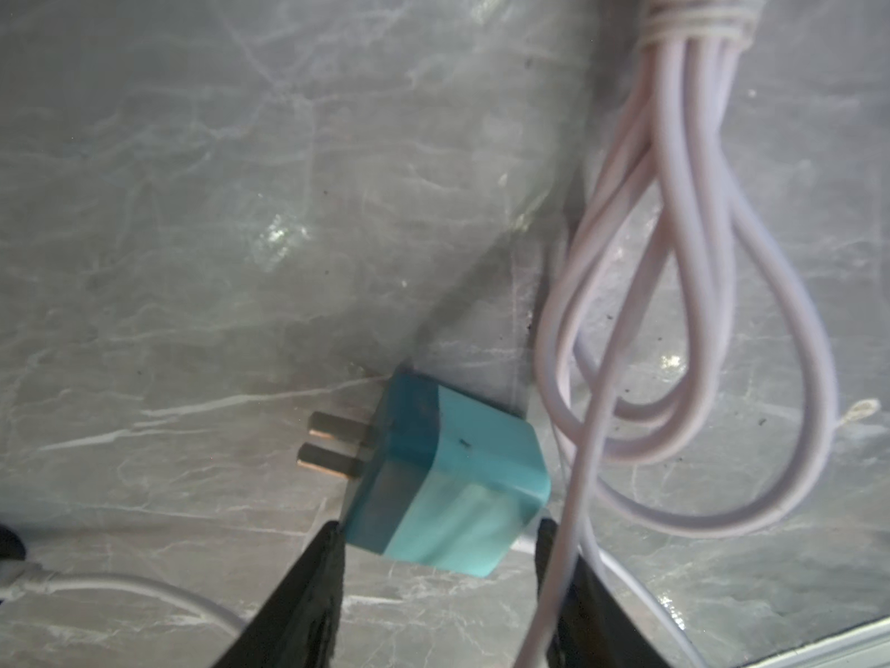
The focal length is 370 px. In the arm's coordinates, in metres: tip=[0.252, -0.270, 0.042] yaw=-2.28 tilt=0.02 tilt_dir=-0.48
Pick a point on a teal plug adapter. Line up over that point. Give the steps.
Teal plug adapter: pixel (446, 474)
Spot straight below the gripper: (443, 539)
Error right in the picture: about 0.001 m
Error up in the picture: about 0.021 m
Picture right, in the arm's axes = (cos(yaw), sin(yaw)) = (cos(-2.28), sin(-2.28)) = (-0.651, -0.759)
Picture up, in the arm's axes = (-sin(yaw), cos(yaw)) = (0.759, -0.651)
Move = error right * picture right + error up * picture up = 0.001 * (-0.651, -0.759) + 0.021 * (0.759, -0.651) = (0.015, -0.014) m
Goal = tip + move = (0.252, -0.270) + (0.015, -0.014) = (0.267, -0.284) m
Length of the move = sqrt(0.015^2 + (-0.014)^2) = 0.021 m
Lined up before the move (within 0.02 m)? 0.021 >= 0.02, so no
